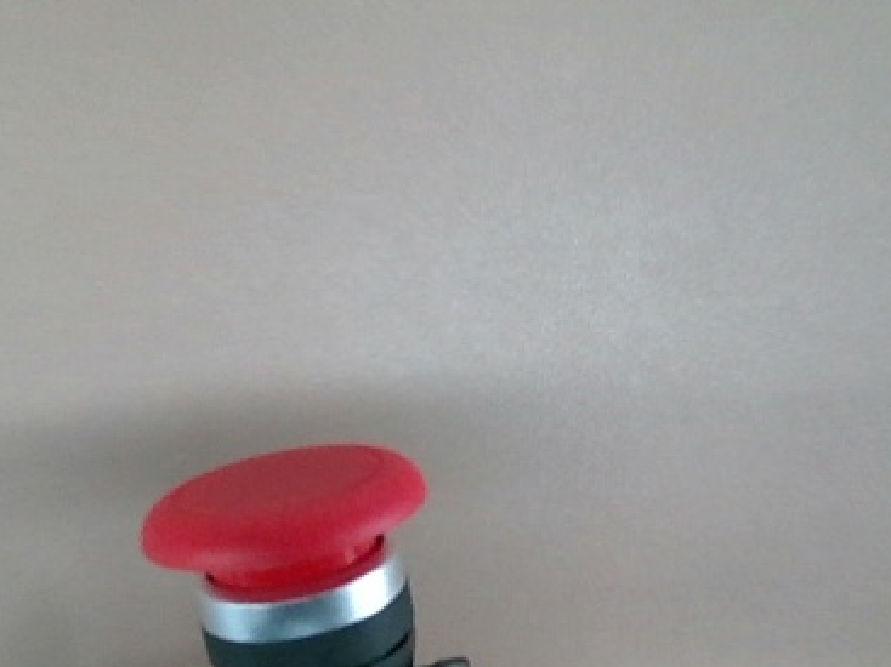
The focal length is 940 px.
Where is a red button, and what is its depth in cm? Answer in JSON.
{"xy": [287, 512], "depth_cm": 13.0}
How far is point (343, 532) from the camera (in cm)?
12.8
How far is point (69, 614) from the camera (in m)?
0.281
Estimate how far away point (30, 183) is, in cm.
26.5
